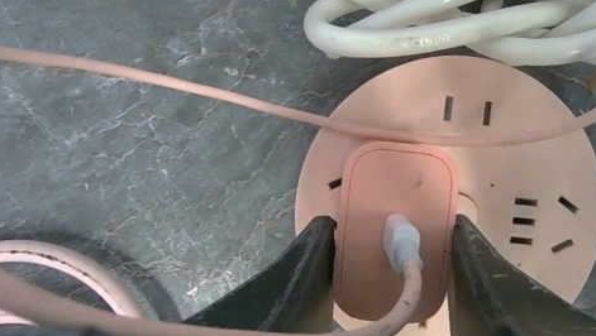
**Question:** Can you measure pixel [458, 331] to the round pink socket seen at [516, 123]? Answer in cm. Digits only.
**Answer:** 7.5

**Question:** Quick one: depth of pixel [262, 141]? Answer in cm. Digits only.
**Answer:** 19.7

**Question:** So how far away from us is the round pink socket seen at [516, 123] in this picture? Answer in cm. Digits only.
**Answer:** 16.4

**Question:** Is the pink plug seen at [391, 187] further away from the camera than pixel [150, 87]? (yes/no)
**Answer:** No

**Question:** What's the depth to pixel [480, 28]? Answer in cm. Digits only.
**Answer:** 13.9

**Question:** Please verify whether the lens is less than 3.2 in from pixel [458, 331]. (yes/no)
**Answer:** No

